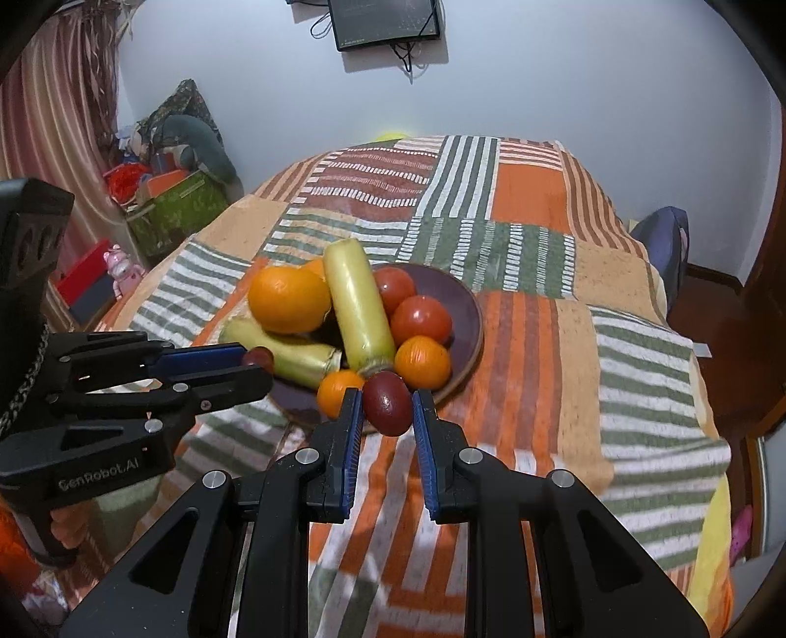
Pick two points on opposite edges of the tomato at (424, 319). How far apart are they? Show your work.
Physical span ~ 4.5 cm
Opposite edges: (390, 321), (451, 318)
Span in the image = sqrt((451 - 390)**2 + (321 - 318)**2) = 61 px
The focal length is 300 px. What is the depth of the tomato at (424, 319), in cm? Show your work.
Depth = focal length * physical span / span in the image = 300 * 4.5 / 61 = 22.1 cm
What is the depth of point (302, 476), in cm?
6.9
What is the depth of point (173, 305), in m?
0.339
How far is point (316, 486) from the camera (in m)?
0.070
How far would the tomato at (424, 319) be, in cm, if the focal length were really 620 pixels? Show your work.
Depth = focal length * physical span / span in the image = 620 * 4.5 / 61 = 45.7 cm
